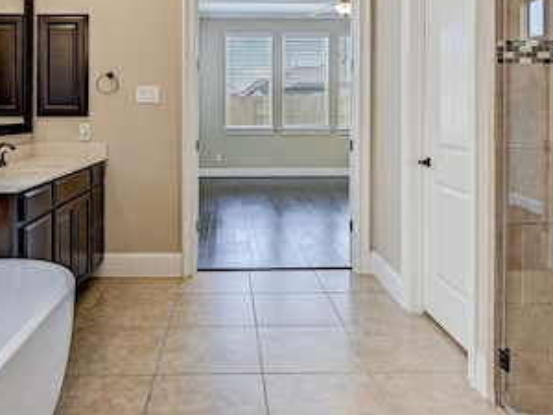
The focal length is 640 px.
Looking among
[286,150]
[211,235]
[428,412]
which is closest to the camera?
[428,412]

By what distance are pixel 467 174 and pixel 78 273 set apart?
2241mm

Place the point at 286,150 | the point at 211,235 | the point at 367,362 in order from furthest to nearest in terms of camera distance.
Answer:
the point at 286,150 > the point at 211,235 > the point at 367,362

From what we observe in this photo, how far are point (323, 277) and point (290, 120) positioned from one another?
6.25 meters

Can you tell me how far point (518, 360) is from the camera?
251 cm

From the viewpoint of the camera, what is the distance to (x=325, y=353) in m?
3.13

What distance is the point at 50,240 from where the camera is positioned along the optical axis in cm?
321

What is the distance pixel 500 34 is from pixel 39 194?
7.02 ft

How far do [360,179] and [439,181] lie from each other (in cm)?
117

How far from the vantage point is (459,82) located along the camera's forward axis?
296 centimetres

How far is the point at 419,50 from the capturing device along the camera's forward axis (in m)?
3.42

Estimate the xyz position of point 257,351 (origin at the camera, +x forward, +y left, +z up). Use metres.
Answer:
(3.15, 0.09, -0.67)

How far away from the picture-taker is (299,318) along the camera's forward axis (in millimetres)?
3623

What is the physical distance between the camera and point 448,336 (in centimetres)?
330

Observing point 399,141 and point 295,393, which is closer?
point 295,393

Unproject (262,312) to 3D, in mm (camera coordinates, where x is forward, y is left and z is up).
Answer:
(3714, 76, -581)

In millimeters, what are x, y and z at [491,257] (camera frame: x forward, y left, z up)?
(2518, -834, -187)

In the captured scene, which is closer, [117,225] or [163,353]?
[163,353]

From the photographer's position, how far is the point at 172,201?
4.43 m

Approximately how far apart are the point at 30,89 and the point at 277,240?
2.44 metres

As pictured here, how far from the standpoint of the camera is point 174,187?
442cm

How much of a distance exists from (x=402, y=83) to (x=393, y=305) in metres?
1.29

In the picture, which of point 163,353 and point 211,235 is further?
point 211,235
